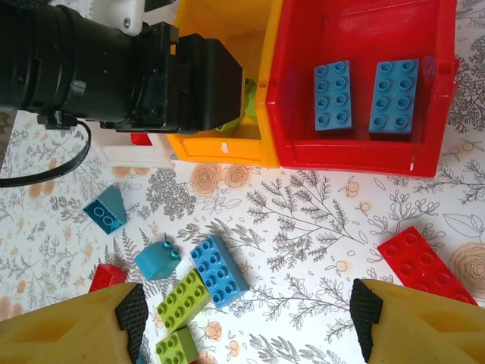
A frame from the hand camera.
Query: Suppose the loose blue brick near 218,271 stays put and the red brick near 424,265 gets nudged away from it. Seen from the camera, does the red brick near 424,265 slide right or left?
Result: right
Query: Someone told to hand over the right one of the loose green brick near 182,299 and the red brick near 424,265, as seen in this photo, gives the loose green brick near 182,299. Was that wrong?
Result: yes
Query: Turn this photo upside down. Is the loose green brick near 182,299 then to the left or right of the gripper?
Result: right
